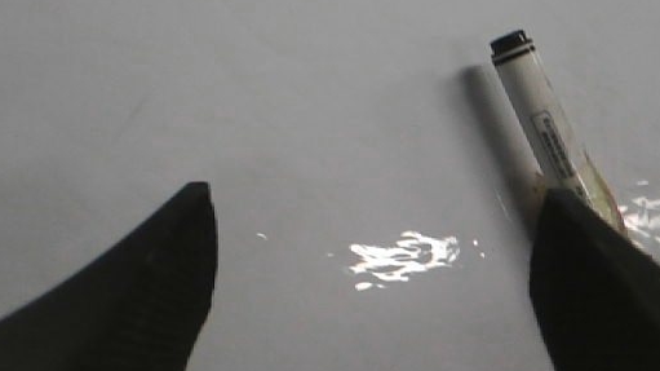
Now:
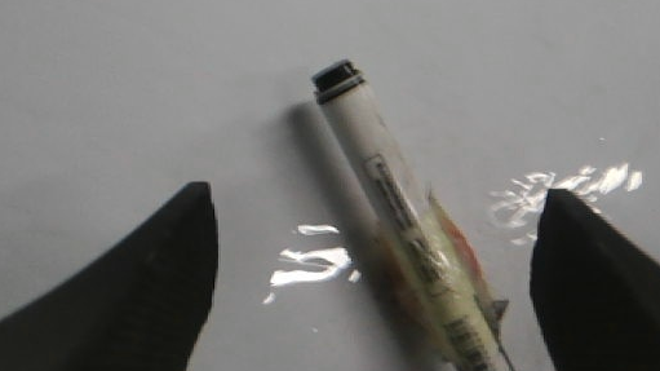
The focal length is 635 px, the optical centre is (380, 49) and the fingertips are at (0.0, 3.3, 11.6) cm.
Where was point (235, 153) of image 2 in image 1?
[420, 101]
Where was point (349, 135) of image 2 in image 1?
[520, 92]
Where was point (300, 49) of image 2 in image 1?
[473, 19]
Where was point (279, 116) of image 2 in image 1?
[456, 75]
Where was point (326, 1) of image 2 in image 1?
out of view
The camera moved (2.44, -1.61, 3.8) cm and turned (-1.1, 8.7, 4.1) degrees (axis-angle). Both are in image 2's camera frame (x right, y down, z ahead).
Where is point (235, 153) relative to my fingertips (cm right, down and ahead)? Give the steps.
In image 1: (420, 101)
Lens distortion: small
Corrected for the turn = (420, 101) rotated by (1.1, -8.7, -4.1) degrees = (327, 89)
Parallax in x = 327 − 235 = 92 px
Pixels from centre = 327 − 380 = -53 px
Depth = (focal length × move right − pixels from centre × move ahead) ÷ parallax = (635 × 2.44 − (-53) × 3.8) ÷ 92 = (1549.4 − (-201.4)) ÷ 92 = 1750.8 ÷ 92 = 19.0 cm
Right of the camera = (x − centre x) × depth ÷ focal length = (235 − 380) × 19.0 ÷ 635 = -4.3 cm
Down from the camera = (y − centre y) × depth ÷ focal length = (153 − 49) × 19.0 ÷ 635 = 3.1 cm
From the fingertips = (right, down, depth) − fingertips = (-4.3, 3.1, 19.0) − (0.0, 3.3, 11.6) = (-4.3, -0.2, 7.4) cm
Is that point where the fingertips would close? no
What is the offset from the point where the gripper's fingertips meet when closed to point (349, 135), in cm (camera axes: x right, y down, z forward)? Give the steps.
In image 1: (520, 92)
Lens distortion: small
Corrected for the turn = (520, 92) rotated by (1.1, -8.7, -4.1) degrees = (424, 72)
Parallax in x = 424 − 349 = 75 px
Pixels from centre = 424 − 380 = 44 px
Depth = (focal length × move right − pixels from centre × move ahead) ÷ parallax = (635 × 2.44 − 44 × 3.8) ÷ 75 = (1549.4 − 167.2) ÷ 75 = 1382.2 ÷ 75 = 18.4 cm
Right of the camera = (x − centre x) × depth ÷ focal length = (349 − 380) × 18.4 ÷ 635 = -0.9 cm
Down from the camera = (y − centre y) × depth ÷ focal length = (135 − 49) × 18.4 ÷ 635 = 2.5 cm
From the fingertips = (right, down, depth) − fingertips = (-0.9, 2.5, 18.4) − (0.0, 3.3, 11.6) = (-0.9, -0.8, 6.8) cm
Is that point where the fingertips would close? no
